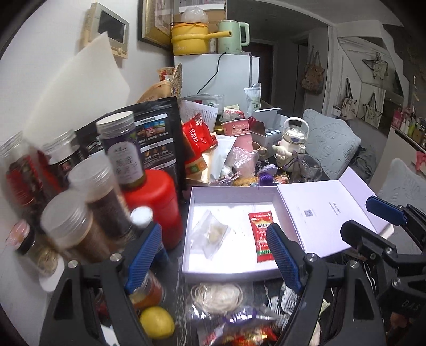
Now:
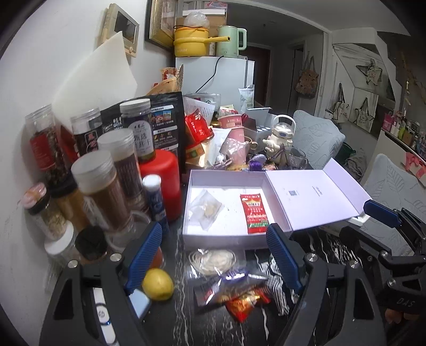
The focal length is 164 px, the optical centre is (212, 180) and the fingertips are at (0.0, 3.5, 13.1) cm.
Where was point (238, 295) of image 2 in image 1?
[243, 334]
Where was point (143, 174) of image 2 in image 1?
[131, 206]
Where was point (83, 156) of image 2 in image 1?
[53, 200]
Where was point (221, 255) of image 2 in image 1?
[227, 292]
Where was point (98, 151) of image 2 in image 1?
[70, 191]
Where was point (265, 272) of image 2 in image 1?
[274, 310]
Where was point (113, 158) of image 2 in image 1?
[87, 200]
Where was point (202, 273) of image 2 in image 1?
[205, 311]
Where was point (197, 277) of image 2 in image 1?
[199, 317]
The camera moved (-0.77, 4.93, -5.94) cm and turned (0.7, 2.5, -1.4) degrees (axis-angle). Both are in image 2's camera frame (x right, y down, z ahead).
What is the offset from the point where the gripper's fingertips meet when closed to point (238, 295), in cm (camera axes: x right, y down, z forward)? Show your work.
Match in image 1: (243, 334)
Lens distortion: too large to triangulate
Depth ≈ 22.2 cm
Right of the camera ≈ 4.4 cm
Down from the camera ≈ 19.2 cm
From the fingertips = (right, down, depth) - fingertips = (4.4, 19.2, 22.2) - (0.0, 3.5, 13.1) = (4.4, 15.7, 9.1) cm
Would the fingertips close on that exact spot? no
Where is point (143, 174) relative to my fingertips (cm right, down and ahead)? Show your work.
Match in image 1: (131, 206)
Lens distortion: noticeable, but triangulation still works here
Corrected for the turn = (131, 206) rotated by (-0.7, -2.5, 1.4) degrees = (121, 207)
Shift in y = 207 - 174 = 33 px
Pixels from centre = 207 - 180 = 27 px
Depth = (focal length · move down - pixels from centre · move ahead) / shift = (164 · 4.93 - 27 · (-5.94)) / 33 = (808.52 - (-160.38)) / 33 = 968.9 / 33 = 29.4 cm
Right of the camera ≈ -13.1 cm
Down from the camera ≈ -1.1 cm
From the fingertips = (right, down, depth) - fingertips = (-13.1, -1.1, 29.4) - (0.0, 3.5, 13.1) = (-13.1, -4.6, 16.3) cm
Would the fingertips close on that exact spot? no
